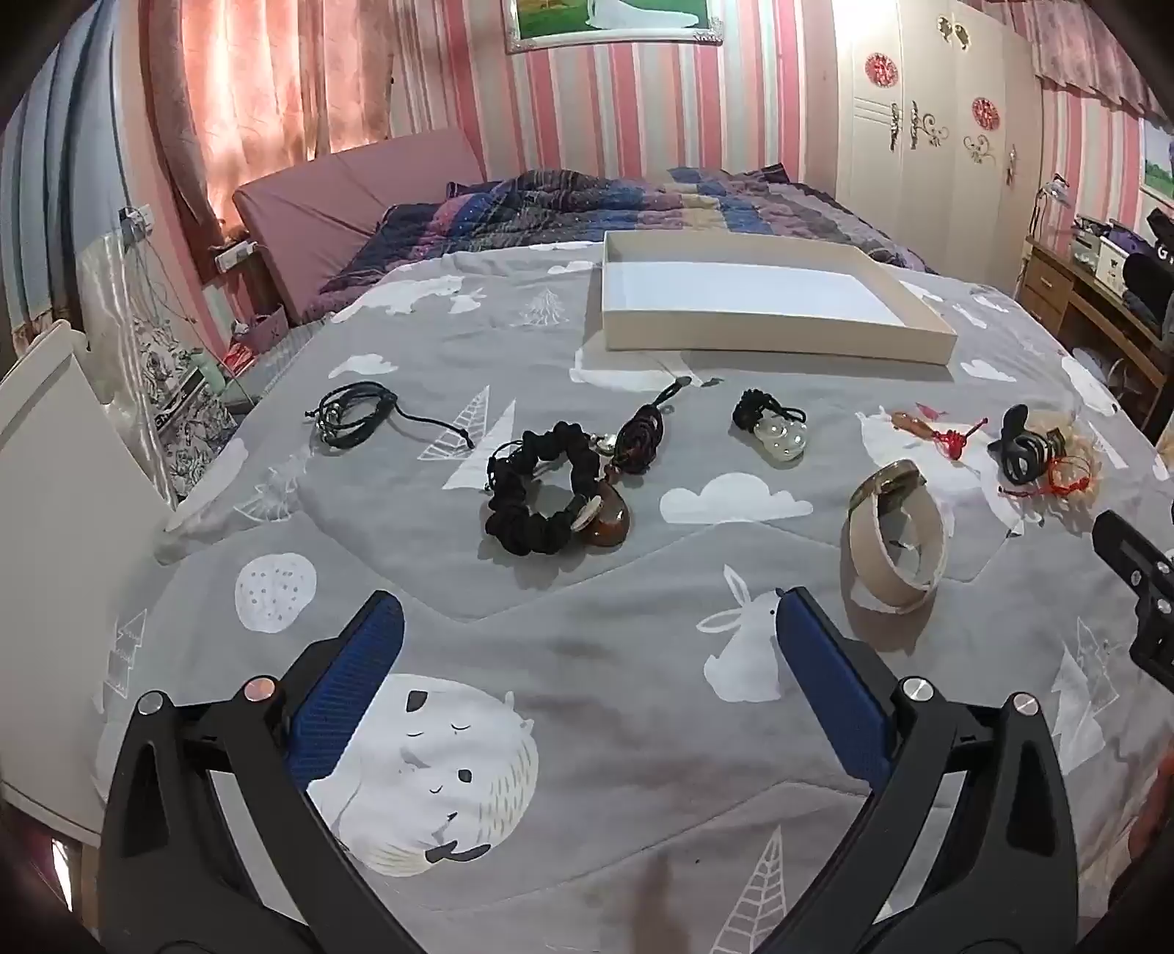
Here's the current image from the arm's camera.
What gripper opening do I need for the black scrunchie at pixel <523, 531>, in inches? 2.2 in
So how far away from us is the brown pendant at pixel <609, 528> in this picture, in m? 0.216 m
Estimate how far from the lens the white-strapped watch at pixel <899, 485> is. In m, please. 0.189 m
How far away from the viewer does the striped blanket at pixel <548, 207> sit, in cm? 165.2 cm
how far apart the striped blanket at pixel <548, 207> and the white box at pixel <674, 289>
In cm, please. 153.8 cm
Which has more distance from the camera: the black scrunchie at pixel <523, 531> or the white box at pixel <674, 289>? the white box
